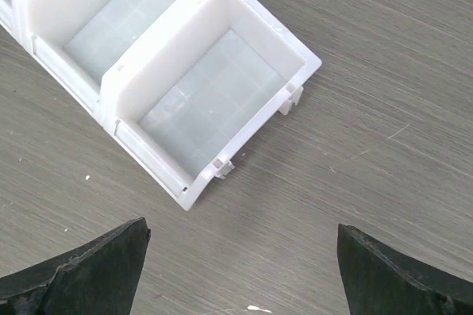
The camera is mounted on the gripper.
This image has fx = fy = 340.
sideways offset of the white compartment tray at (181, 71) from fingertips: left by 0.066 m
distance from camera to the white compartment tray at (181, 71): 0.355 m
